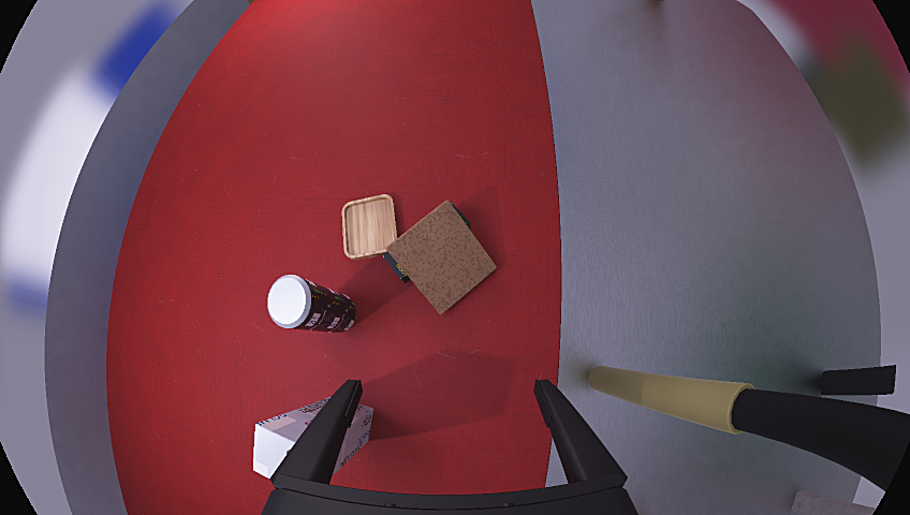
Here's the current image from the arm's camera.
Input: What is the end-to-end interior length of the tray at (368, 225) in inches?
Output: approximately 3.1 inches
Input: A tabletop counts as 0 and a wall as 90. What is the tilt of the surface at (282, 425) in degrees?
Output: approximately 90°
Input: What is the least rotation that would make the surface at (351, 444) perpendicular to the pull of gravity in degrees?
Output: approximately 90°
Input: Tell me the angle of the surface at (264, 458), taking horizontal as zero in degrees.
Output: approximately 0°
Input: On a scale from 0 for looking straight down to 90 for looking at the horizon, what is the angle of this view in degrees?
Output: approximately 15°
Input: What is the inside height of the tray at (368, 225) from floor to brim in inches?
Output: approximately 0.3 inches
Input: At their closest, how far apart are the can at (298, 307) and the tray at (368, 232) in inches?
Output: approximately 2.0 inches
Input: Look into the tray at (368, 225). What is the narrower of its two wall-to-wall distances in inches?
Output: approximately 2.7 inches
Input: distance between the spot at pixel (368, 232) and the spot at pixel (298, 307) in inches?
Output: approximately 7.0 inches
